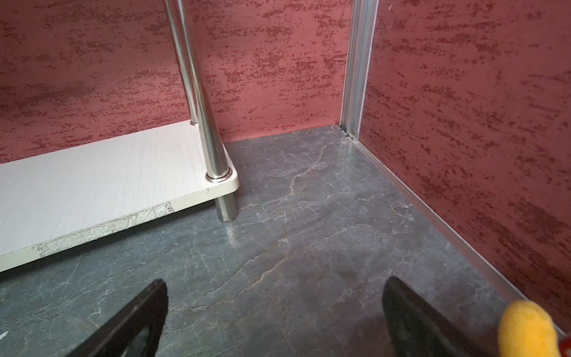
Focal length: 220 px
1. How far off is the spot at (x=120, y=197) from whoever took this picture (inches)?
The depth is 9.0 in.
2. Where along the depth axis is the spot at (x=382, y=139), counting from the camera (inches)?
Depth: 17.4 in.
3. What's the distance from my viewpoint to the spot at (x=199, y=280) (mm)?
Its depth is about 230 mm.
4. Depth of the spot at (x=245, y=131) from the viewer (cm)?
About 47.5 cm from the camera.
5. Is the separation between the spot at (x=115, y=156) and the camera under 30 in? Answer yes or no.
yes
